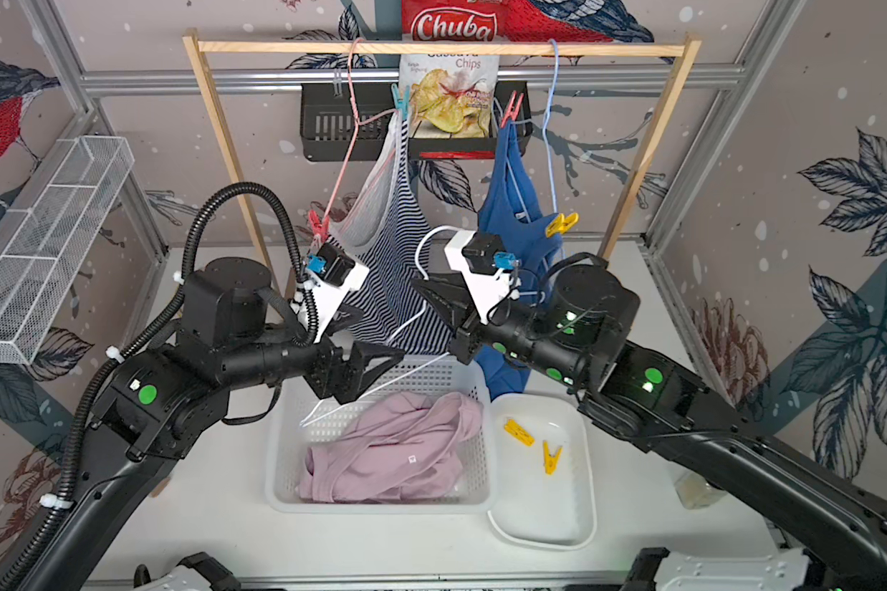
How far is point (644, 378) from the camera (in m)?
0.468
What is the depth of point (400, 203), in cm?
94.2
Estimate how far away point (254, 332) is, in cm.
46.3
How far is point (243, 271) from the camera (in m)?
0.458
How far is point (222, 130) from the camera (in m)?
0.724
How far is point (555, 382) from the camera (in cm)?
51.2
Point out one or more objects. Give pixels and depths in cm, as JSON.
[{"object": "pink tank top", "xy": [409, 443], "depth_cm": 86.1}, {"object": "pink wire hanger", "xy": [355, 128], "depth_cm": 69.7}, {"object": "yellow clothespin on blue top", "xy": [561, 226], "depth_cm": 64.2}, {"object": "white plastic tray", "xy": [539, 444], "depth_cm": 91.8}]
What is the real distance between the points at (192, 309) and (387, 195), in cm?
49.3
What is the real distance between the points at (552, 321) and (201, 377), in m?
0.311
